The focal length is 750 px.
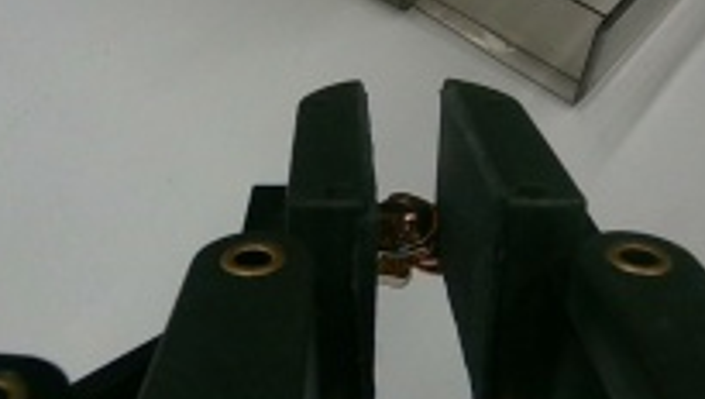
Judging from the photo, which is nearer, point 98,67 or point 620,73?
point 620,73

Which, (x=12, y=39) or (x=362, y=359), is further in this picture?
(x=12, y=39)

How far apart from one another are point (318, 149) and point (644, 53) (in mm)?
150

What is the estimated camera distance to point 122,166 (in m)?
0.208

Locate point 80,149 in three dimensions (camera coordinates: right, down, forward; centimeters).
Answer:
(-7.8, -1.4, 21.3)

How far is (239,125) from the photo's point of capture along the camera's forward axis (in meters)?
0.211

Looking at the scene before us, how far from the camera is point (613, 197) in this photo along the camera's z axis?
186 mm

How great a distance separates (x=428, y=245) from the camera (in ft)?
0.336

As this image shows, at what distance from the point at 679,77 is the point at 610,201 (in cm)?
4.6

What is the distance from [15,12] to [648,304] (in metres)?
0.238

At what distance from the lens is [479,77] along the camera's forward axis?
0.210 metres

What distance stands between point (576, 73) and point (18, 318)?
15.5cm

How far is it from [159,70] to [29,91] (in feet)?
0.136

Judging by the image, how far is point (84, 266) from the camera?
7.58 inches

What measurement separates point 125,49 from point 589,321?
0.193 meters

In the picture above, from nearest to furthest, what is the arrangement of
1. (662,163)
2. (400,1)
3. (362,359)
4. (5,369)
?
1. (5,369)
2. (362,359)
3. (662,163)
4. (400,1)

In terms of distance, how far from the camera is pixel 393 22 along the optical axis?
0.225 metres

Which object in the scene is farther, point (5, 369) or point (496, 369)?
point (496, 369)

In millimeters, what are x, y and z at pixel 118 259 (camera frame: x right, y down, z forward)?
(-60, 15, 192)

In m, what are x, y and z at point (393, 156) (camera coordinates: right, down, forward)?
(0.011, -0.012, 0.199)

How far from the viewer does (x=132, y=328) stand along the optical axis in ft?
0.597

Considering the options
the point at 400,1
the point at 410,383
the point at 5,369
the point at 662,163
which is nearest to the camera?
the point at 5,369

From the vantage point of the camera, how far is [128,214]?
19.9 cm
